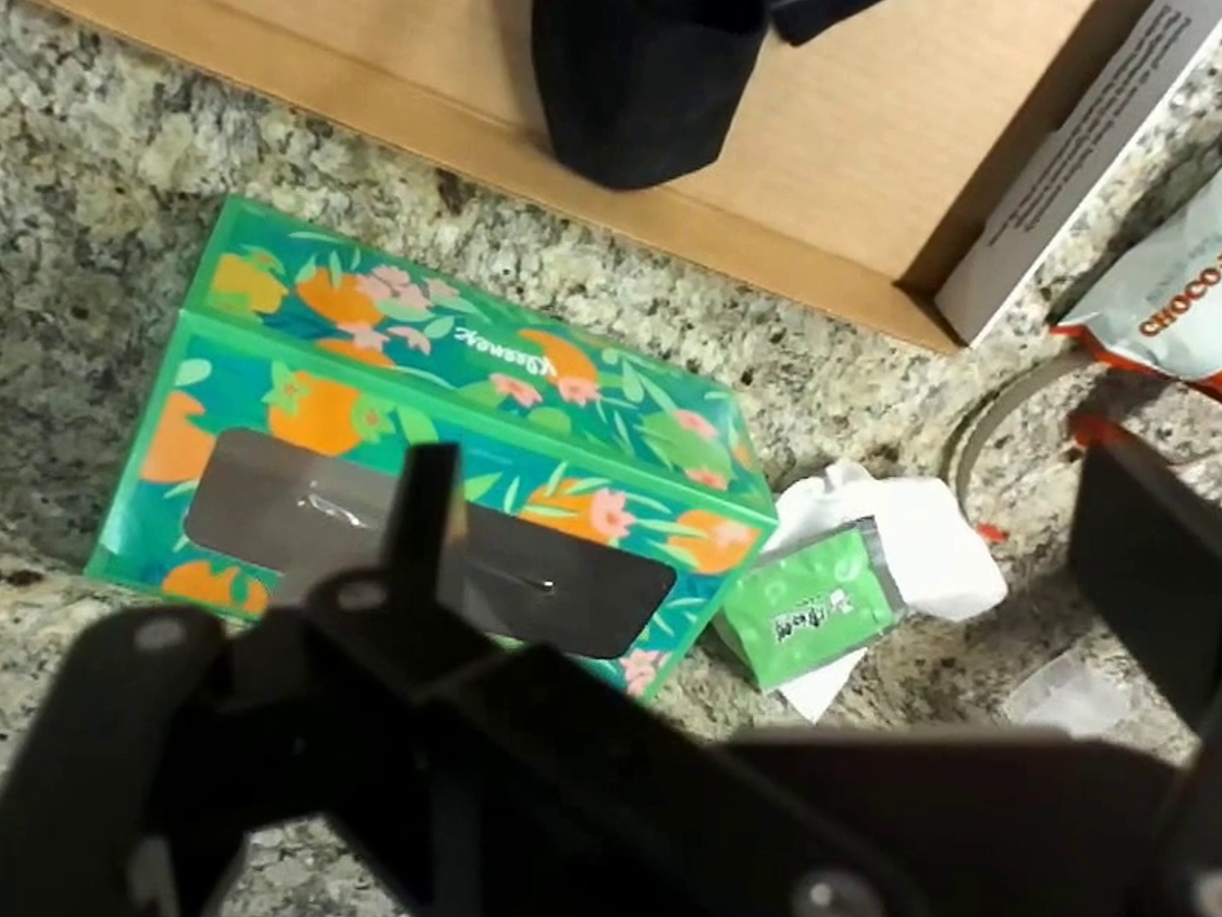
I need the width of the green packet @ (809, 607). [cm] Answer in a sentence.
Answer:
To grasp the green packet @ (809, 607), the gripper must open about 8.0 centimeters.
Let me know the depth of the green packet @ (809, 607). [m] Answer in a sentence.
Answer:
The camera is separated from the green packet @ (809, 607) by 0.518 meters.
